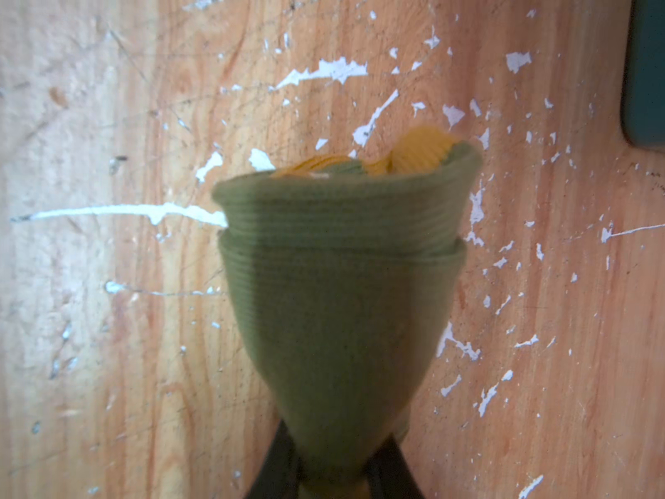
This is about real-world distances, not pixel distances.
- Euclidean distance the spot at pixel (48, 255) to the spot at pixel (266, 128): 7.2 cm
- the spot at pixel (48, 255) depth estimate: 7.8 cm
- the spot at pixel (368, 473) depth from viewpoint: 6.2 cm
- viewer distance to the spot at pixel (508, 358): 17.0 cm
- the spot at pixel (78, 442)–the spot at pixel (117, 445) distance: 1.0 cm
